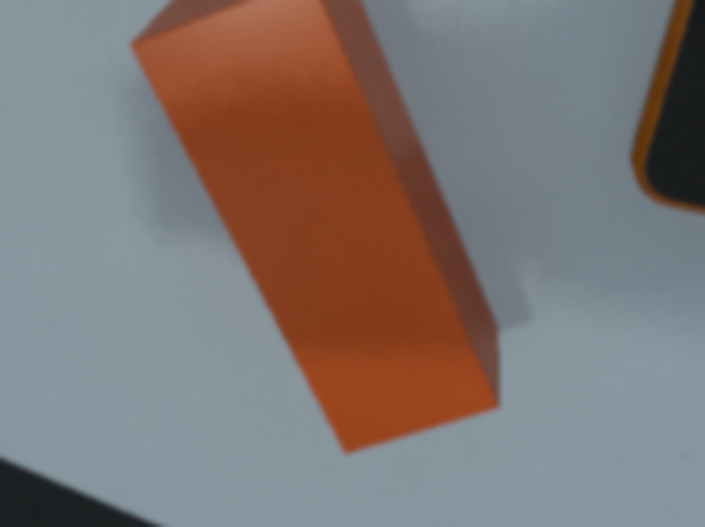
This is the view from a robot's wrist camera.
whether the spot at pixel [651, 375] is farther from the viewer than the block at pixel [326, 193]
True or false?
True
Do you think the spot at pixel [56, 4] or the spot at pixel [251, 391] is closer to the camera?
spot at pixel [56, 4]
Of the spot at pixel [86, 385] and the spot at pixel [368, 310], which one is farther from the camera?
spot at pixel [86, 385]
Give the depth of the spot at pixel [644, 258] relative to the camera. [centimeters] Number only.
24.1
